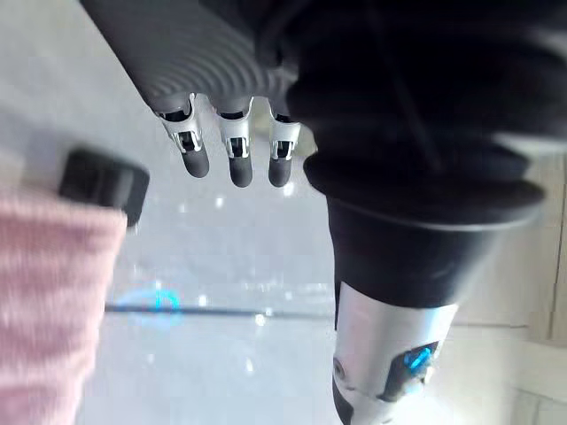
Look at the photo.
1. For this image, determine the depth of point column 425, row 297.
5.7 centimetres.
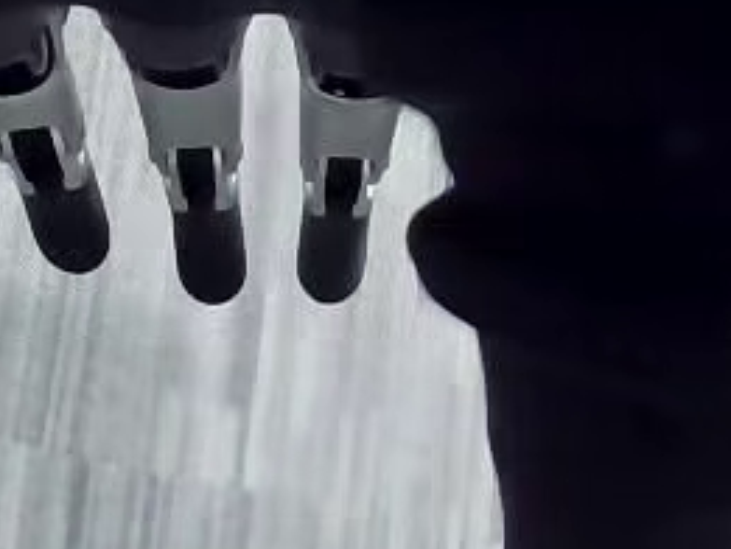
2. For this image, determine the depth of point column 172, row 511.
73.2 centimetres.
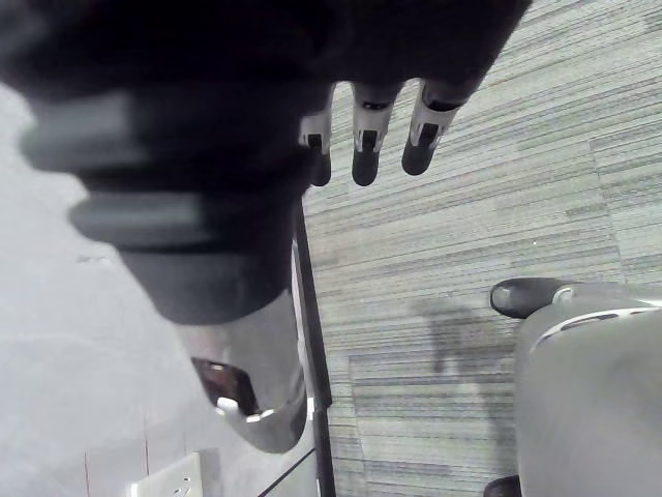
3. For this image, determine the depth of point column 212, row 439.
42.1 centimetres.
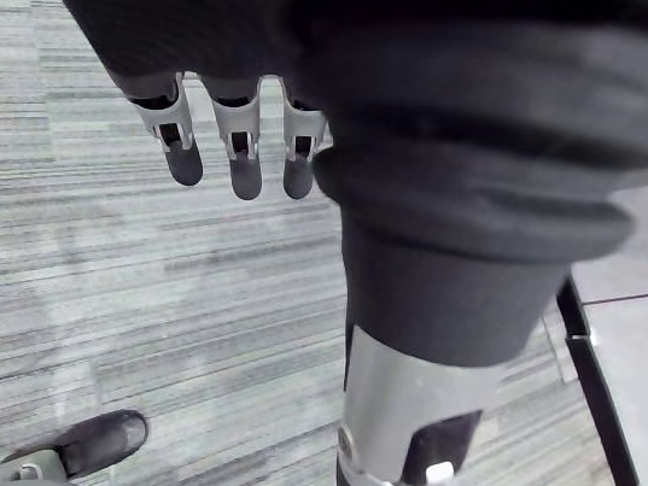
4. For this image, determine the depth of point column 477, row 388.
6.2 centimetres.
